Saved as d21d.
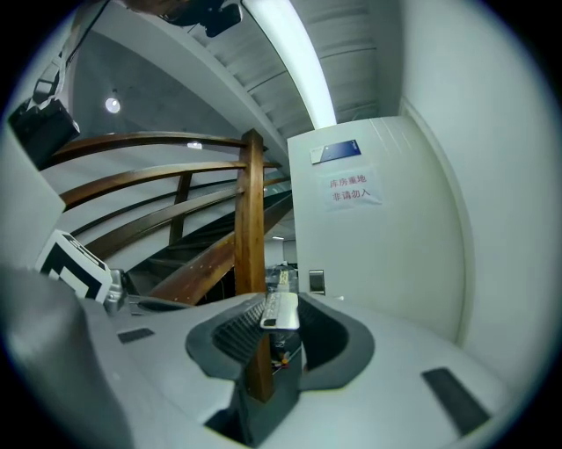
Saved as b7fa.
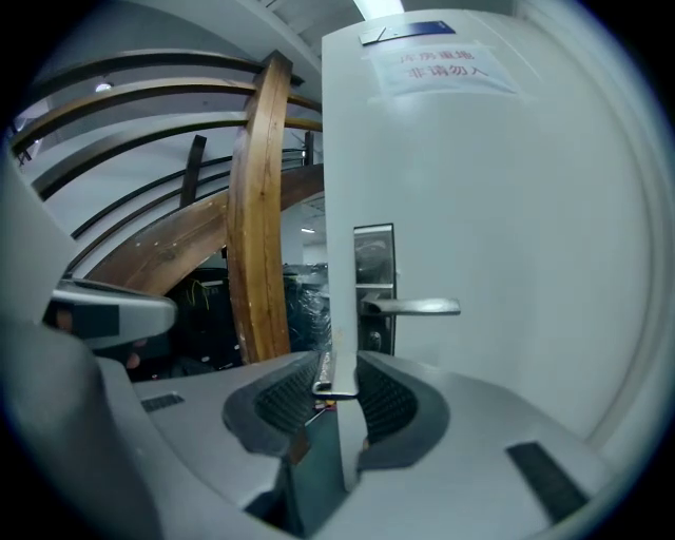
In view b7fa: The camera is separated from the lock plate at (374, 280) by 25.9 centimetres.
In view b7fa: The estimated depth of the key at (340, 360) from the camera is 10.4 centimetres.
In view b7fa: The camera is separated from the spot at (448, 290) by 21.3 centimetres.
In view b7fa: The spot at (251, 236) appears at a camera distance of 46.1 centimetres.
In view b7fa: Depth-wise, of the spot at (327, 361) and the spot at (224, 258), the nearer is the spot at (327, 361).
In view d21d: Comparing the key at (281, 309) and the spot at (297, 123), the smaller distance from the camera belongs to the key at (281, 309).
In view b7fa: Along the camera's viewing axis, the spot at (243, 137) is 45.0 centimetres out.
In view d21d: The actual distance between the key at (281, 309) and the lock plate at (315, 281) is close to 55.2 centimetres.
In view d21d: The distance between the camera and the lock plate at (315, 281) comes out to 58.5 centimetres.
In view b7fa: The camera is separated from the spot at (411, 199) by 22.8 centimetres.
